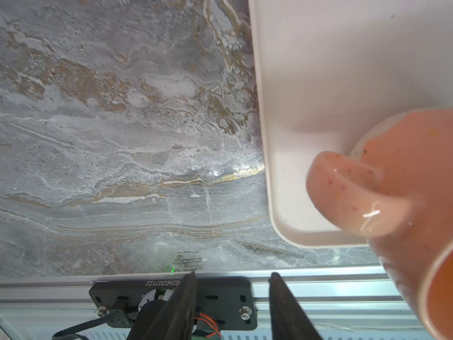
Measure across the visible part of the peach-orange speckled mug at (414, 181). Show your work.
True span ~ 9.3 cm
Endpoints: (414, 111), (414, 310)
Span in pixels = 310 - 111 = 199 px
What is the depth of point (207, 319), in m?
0.25
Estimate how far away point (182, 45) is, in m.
0.14
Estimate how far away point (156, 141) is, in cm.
17.0
